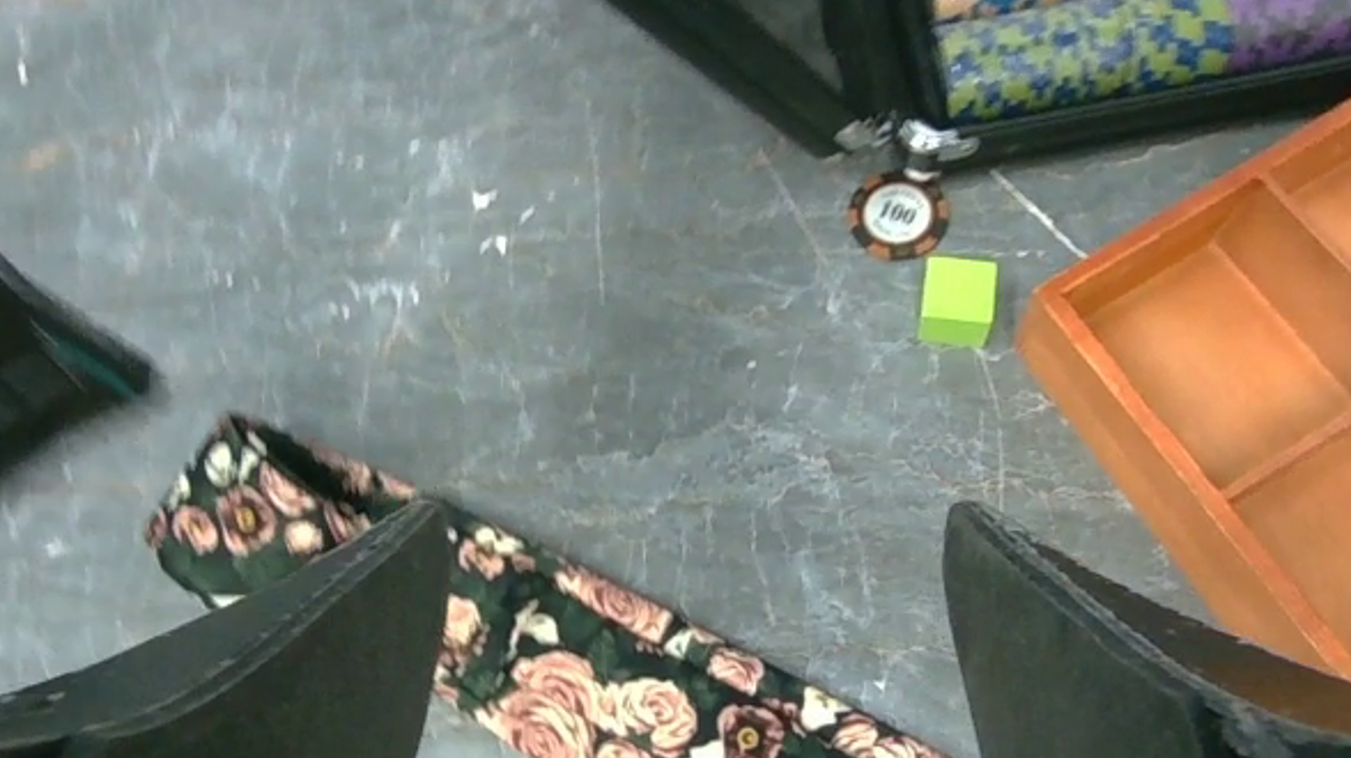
If you stood behind the camera looking the way it points, which hand would be on the side of the chip located at (901, 210): right or left?
Answer:
Right.
Would rotating the camera to the left push the small green cube located at (956, 297) further from the centre of view?
Answer:
Yes.
